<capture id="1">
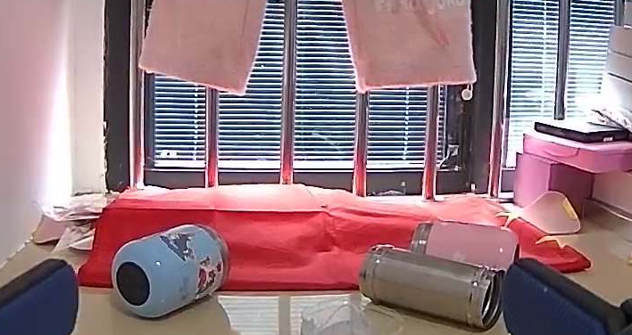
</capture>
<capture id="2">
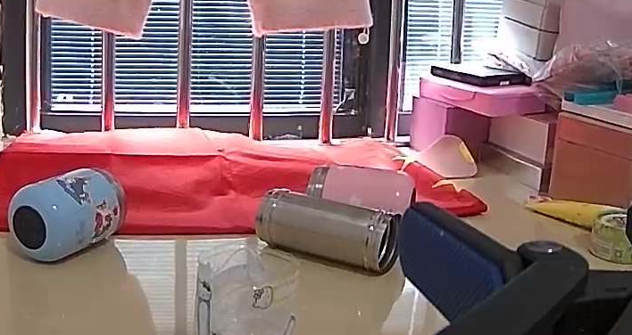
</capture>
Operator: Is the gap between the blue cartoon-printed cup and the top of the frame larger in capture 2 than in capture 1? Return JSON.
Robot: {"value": "no"}
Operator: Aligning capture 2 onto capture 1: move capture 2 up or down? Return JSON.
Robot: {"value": "down"}
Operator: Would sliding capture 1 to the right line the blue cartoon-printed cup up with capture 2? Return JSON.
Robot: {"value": "no"}
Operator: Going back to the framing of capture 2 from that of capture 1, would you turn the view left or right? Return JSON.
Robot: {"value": "right"}
